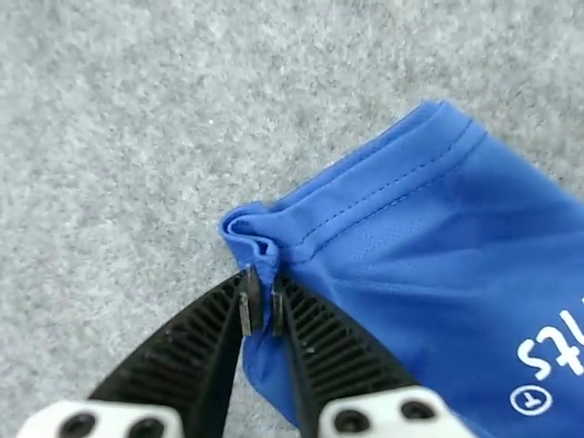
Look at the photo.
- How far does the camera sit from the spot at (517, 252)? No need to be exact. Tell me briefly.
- I'd estimate 127 millimetres.
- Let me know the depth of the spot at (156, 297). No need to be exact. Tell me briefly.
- It's 135 millimetres away.
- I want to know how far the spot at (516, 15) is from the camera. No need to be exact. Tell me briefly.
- 138 millimetres from the camera.
